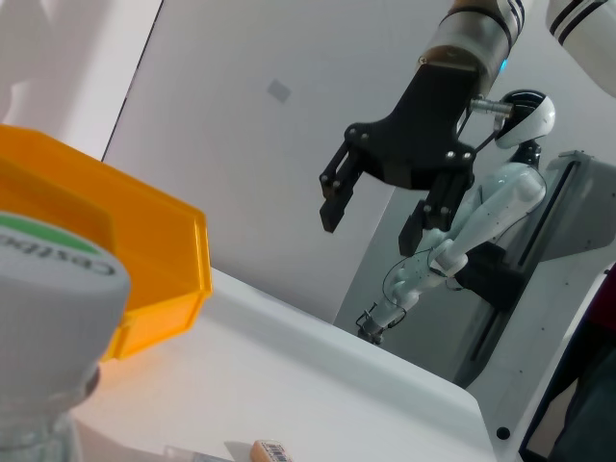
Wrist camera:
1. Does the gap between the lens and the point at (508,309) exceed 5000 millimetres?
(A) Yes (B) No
B
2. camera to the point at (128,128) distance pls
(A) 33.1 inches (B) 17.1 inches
A
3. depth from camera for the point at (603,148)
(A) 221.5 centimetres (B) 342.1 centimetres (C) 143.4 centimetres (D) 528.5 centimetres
A
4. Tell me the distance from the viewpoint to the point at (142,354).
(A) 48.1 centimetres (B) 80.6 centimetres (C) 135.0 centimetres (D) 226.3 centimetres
A
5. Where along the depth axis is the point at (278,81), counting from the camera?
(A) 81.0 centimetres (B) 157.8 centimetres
A
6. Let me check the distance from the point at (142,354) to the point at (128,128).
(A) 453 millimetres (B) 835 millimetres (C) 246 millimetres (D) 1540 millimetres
A
